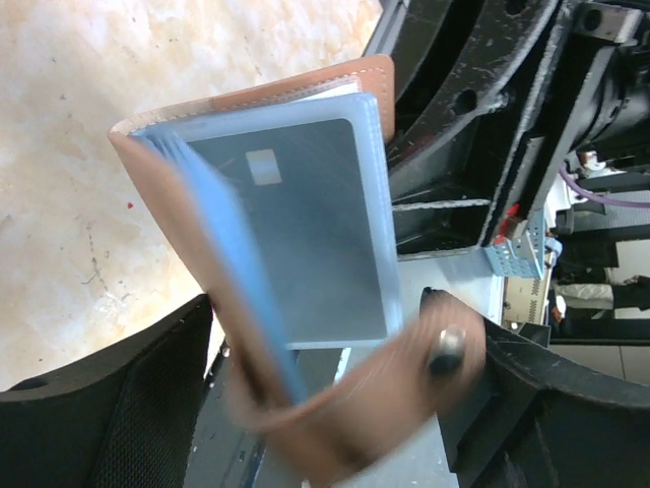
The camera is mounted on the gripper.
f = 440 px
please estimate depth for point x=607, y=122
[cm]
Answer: 20.3 cm
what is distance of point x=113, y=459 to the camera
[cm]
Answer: 7.3 cm
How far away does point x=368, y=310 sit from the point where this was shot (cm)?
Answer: 13.4 cm
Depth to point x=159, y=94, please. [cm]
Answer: 25.9 cm
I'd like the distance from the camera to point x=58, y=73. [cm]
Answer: 21.0 cm
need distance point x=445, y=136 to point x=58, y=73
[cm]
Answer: 18.7 cm
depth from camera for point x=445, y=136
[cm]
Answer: 14.7 cm
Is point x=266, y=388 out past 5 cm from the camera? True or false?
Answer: True
